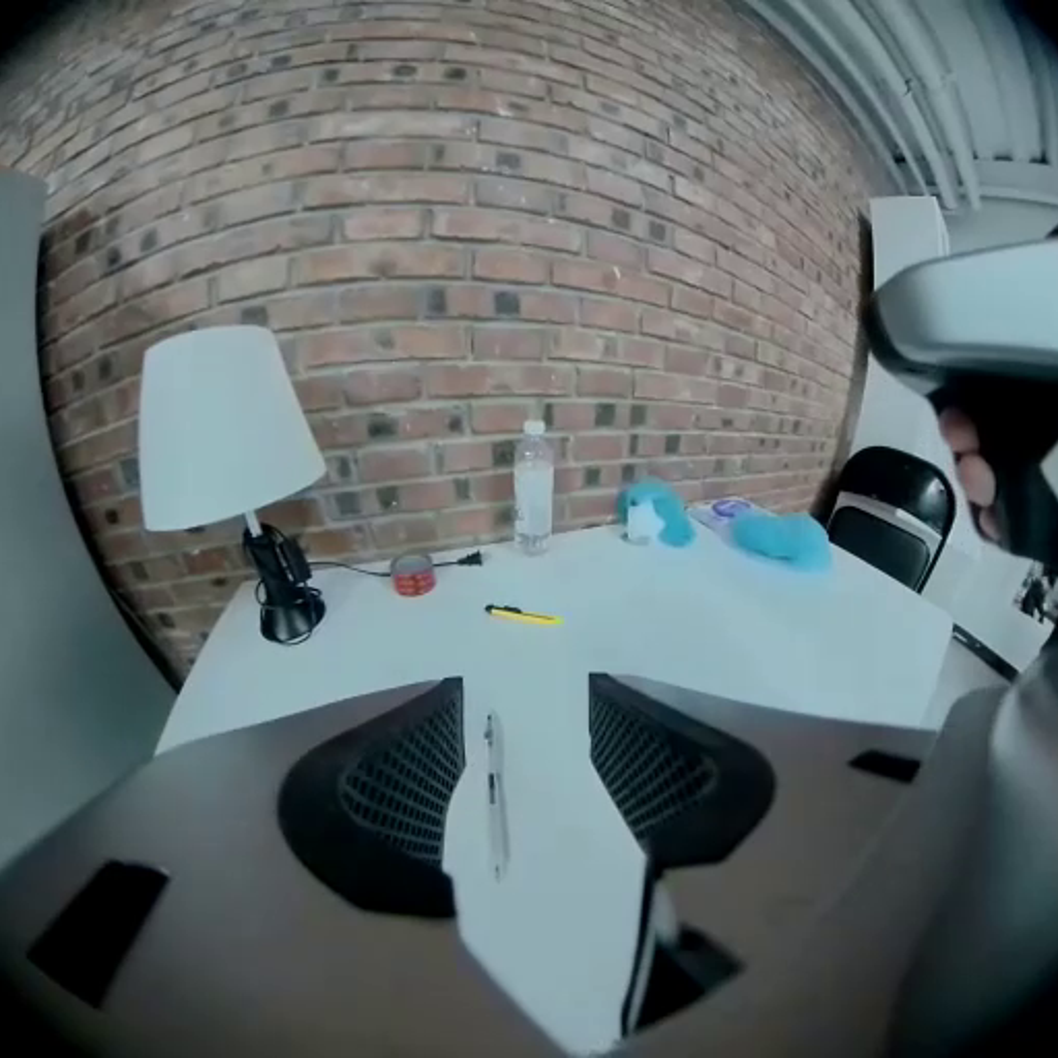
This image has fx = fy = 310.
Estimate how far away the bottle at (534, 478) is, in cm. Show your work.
Actual span ~ 21.9 cm
Opposite edges: (534, 420), (534, 554)
Span in pixels = 554 - 420 = 134 px
Distance = focal length * actual span / span in pixels = 310 * 21.9 / 134 = 50.7 cm
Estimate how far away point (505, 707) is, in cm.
28.0
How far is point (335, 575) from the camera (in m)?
0.461
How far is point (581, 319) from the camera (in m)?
0.451
